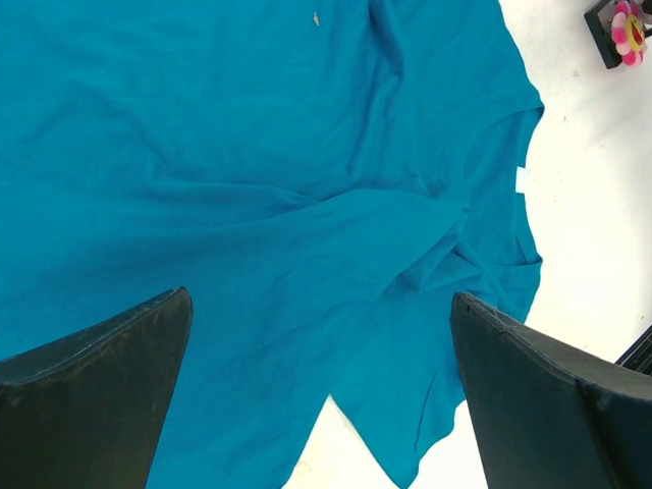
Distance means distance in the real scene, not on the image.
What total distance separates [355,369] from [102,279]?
0.631ft

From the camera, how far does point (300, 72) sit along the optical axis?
329 mm

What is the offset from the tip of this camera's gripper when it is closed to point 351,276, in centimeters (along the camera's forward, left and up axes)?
(18.9, -2.2, -0.6)

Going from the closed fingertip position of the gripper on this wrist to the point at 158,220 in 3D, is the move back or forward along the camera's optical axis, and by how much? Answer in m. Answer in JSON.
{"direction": "forward", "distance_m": 0.135}

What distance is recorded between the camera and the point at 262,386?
31.3 centimetres

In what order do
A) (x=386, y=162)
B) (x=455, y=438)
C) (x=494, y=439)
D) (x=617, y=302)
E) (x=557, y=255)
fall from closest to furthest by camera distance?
(x=494, y=439)
(x=386, y=162)
(x=455, y=438)
(x=557, y=255)
(x=617, y=302)

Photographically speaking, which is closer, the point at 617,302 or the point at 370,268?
the point at 370,268

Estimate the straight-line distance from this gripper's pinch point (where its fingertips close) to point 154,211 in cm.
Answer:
17.6

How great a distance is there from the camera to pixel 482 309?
12.2cm

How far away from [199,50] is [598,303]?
476 millimetres

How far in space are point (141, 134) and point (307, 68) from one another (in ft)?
0.43

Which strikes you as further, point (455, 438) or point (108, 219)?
point (455, 438)

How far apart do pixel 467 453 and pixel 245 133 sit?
1.114ft

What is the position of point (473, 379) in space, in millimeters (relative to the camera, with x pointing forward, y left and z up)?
(125, -42, -39)

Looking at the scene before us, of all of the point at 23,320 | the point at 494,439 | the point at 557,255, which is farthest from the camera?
the point at 557,255

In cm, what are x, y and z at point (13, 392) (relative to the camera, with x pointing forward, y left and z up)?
(6.9, 4.9, -2.3)

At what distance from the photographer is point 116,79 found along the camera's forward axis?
0.28 metres

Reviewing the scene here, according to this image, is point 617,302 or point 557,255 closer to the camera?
point 557,255

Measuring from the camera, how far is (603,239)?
1.605 feet

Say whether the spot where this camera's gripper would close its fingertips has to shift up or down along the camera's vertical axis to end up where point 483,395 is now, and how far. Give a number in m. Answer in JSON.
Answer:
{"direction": "down", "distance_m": 0.021}

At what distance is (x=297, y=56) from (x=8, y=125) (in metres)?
0.19

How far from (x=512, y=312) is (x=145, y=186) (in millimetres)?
330

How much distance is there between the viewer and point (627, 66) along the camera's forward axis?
0.51 metres

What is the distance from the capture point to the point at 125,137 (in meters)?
0.28

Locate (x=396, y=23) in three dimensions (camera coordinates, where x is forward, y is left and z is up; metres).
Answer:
(0.336, -0.054, 0.169)

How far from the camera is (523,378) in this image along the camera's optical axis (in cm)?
9.1

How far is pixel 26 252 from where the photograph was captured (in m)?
0.25
